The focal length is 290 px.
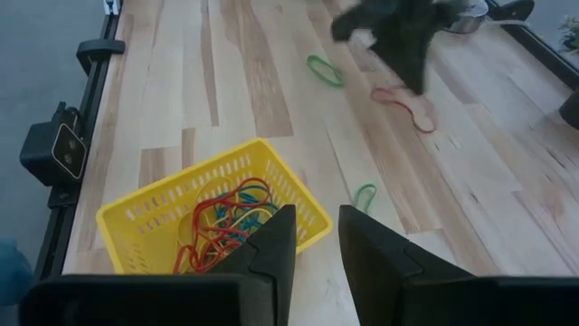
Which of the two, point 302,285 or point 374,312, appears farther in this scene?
point 302,285

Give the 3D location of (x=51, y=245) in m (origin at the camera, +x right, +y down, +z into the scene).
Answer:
(-0.213, 0.071, 0.258)

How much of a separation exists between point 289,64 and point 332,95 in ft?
0.287

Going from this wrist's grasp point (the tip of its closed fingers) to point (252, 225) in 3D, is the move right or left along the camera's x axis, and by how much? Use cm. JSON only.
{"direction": "left", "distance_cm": 4.7}

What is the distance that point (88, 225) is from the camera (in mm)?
272

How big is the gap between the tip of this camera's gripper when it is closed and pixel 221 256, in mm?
165

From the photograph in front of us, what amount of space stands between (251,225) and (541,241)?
31.1 centimetres

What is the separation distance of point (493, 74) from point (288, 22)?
363mm

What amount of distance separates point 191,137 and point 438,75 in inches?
15.55

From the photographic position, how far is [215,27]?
0.486 meters

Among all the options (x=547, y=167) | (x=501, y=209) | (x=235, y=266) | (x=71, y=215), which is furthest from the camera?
(x=547, y=167)

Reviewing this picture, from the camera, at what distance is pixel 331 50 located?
48.2 cm

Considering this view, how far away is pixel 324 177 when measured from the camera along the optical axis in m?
0.334

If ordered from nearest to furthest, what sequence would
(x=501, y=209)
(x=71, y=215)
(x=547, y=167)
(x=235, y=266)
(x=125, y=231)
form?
(x=235, y=266) < (x=125, y=231) < (x=71, y=215) < (x=501, y=209) < (x=547, y=167)

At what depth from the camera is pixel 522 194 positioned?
34.9cm

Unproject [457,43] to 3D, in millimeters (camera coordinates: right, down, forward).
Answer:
(310, -228, 541)

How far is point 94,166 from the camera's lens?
0.309 metres

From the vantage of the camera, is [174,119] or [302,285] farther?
[174,119]

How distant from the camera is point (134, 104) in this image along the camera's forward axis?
14.43 inches

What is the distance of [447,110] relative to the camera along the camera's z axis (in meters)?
0.424

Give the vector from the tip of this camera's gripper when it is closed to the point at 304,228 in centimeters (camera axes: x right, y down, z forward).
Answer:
(0.2, 3.9, 16.1)

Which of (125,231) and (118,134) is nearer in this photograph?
(125,231)

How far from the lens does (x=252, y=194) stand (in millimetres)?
306

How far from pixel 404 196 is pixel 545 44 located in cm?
47.6

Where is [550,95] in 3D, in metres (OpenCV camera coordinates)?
(0.424, -0.114, 0.474)

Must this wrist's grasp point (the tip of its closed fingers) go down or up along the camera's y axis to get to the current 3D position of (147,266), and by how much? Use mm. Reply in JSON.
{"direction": "down", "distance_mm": 67}

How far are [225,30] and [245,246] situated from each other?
1.607ft
